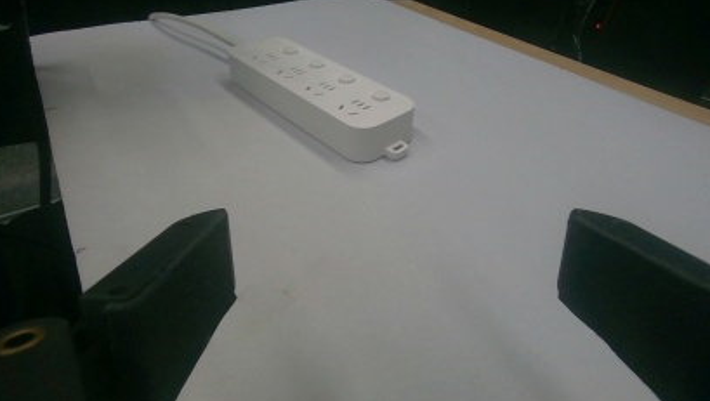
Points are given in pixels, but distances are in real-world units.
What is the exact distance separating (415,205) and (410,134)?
0.076 metres

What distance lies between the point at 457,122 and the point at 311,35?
0.853 feet

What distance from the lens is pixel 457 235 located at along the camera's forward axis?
0.235m

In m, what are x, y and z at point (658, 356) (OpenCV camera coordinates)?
(0.057, 0.029, 0.071)

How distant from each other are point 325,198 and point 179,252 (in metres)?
0.187

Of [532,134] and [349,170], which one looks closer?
[349,170]

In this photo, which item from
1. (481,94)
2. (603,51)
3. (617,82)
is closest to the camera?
(481,94)

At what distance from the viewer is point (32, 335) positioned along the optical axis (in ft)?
0.168

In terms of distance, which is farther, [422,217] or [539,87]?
[539,87]

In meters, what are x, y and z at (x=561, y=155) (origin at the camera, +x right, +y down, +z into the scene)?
(0.171, -0.037, 0.311)

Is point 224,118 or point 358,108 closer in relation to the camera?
point 358,108

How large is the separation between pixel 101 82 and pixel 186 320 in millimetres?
393

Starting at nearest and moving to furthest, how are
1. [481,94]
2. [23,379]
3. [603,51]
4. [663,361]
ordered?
[23,379] → [663,361] → [481,94] → [603,51]

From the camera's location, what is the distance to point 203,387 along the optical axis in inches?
6.29

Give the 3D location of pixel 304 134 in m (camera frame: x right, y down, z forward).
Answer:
(-0.042, -0.055, 0.313)

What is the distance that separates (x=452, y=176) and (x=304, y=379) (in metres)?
0.178

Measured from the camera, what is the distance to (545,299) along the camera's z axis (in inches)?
7.98

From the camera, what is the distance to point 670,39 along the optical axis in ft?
5.494

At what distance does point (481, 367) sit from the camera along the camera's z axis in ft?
0.566

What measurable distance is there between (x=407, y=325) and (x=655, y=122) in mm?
353

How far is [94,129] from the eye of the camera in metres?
0.304

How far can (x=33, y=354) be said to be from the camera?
4.8cm

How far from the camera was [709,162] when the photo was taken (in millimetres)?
317
